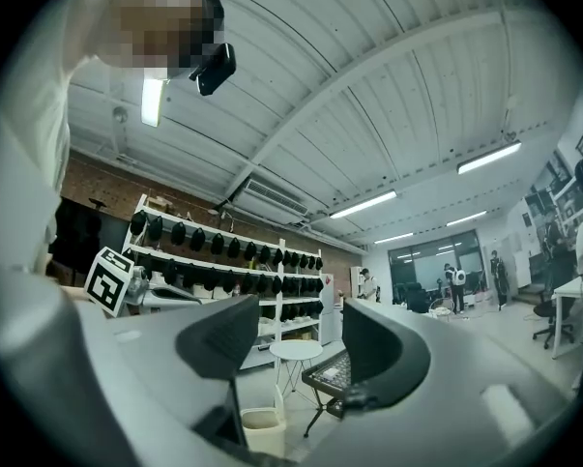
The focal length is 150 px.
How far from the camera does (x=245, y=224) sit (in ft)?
8.910

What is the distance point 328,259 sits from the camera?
4.210 metres

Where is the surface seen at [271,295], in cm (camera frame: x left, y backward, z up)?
(38.9, -263.8, -116.8)

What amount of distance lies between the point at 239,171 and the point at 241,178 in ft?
0.510

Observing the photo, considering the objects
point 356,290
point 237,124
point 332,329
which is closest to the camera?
point 237,124

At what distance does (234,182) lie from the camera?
2.106 m

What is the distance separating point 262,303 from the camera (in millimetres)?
1890

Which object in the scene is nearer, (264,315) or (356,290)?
(264,315)

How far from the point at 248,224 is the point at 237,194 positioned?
648mm

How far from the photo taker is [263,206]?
2.509 meters

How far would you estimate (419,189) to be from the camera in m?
2.154

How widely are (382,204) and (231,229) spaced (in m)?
2.979

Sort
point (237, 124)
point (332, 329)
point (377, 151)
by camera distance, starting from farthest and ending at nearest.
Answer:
point (332, 329)
point (377, 151)
point (237, 124)

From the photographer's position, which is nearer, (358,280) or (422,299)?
(422,299)

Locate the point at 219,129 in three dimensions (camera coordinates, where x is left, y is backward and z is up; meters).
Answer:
(0.870, -1.418, 1.232)

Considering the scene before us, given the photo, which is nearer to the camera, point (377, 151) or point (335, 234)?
point (377, 151)

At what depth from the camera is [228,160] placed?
1.939 metres

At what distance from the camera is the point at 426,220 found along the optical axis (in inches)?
125.76

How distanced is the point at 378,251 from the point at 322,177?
400.9 cm

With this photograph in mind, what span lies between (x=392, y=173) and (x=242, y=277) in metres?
3.013

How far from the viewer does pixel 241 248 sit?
252.4 centimetres

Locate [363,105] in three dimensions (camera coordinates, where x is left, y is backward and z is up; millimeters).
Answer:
(-712, -1078, 1298)

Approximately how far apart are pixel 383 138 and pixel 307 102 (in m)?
1.070
